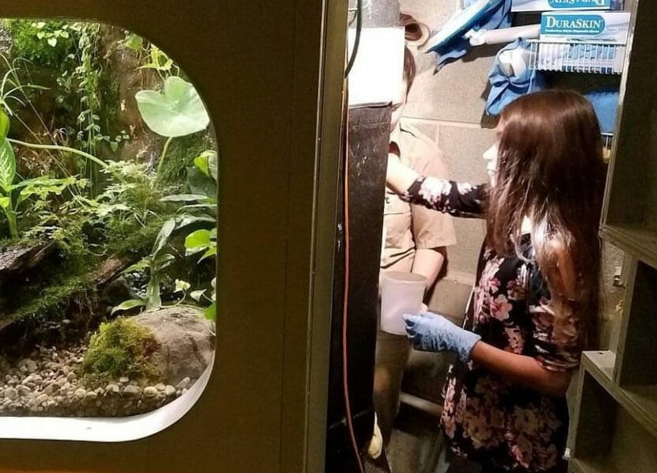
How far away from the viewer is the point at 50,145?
989 mm

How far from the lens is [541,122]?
1.52m

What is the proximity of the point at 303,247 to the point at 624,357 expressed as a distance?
471mm

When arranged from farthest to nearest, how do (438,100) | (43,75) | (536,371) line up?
(438,100) → (536,371) → (43,75)

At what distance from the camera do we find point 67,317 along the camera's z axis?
101cm

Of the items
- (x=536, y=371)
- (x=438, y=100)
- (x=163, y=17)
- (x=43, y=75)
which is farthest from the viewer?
(x=438, y=100)

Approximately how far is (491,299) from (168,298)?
84cm

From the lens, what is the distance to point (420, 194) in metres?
1.80

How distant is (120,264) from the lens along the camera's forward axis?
1.02 metres

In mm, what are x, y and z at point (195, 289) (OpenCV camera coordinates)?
(-186, 73, 941)

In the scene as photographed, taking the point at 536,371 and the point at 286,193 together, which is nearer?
the point at 286,193

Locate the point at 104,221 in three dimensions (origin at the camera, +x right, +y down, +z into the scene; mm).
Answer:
(-339, -22, 1009)

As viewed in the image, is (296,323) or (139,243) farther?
(139,243)

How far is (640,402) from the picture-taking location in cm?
90

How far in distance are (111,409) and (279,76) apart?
53 cm

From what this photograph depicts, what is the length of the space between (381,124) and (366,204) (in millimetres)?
183

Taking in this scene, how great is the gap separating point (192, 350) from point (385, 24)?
2.87ft

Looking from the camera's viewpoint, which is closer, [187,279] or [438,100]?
[187,279]

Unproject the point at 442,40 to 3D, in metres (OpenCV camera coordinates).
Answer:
(0.32, -0.55, 1.89)

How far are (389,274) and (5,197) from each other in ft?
3.59

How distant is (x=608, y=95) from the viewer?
5.54 feet

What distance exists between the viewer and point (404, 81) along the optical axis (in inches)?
77.0

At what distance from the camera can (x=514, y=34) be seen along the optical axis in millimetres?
1780
